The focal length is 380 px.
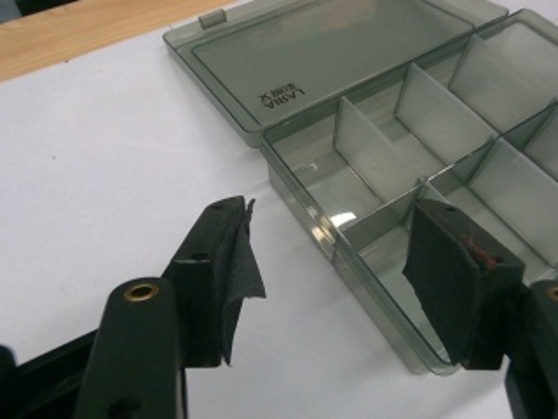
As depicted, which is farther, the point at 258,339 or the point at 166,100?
the point at 166,100

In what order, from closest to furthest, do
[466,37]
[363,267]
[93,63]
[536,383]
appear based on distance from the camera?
[536,383], [363,267], [466,37], [93,63]

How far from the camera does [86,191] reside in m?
0.222

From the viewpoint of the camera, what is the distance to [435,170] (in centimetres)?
22.3

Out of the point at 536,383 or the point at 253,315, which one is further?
the point at 253,315

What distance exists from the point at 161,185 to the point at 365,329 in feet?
0.450

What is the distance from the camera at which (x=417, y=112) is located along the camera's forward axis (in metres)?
0.223

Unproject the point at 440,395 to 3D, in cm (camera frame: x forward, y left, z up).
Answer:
(16.5, -7.2, -8.3)

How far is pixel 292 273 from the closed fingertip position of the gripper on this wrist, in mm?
88

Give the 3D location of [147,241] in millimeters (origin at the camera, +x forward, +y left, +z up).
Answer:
(205, 70, -17)

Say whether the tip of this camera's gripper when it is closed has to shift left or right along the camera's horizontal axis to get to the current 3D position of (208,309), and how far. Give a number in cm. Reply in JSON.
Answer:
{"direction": "left", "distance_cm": 2.7}

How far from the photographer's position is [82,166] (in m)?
0.230

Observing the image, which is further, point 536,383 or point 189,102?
point 189,102

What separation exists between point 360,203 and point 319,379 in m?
0.095

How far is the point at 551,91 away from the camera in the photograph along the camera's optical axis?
0.642 feet

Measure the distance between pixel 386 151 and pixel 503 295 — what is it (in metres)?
0.124

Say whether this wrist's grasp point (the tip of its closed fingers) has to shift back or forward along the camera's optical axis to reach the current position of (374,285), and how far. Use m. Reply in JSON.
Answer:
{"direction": "forward", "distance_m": 0.037}

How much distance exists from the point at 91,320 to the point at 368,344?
13.3cm

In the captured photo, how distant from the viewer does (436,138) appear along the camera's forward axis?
0.220 meters

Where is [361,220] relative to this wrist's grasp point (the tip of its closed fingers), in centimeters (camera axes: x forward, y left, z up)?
(5.3, -2.2, -0.3)

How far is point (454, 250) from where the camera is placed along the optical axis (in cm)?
7.8

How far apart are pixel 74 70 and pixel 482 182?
0.913ft

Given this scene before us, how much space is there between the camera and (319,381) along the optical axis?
16.9 centimetres

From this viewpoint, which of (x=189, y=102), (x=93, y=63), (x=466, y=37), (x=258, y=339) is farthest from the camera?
(x=93, y=63)

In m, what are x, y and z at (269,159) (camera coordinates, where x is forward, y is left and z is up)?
(0.186, 0.005, 0.024)

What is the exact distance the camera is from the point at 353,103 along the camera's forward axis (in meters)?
0.208

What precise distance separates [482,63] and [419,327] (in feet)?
0.530
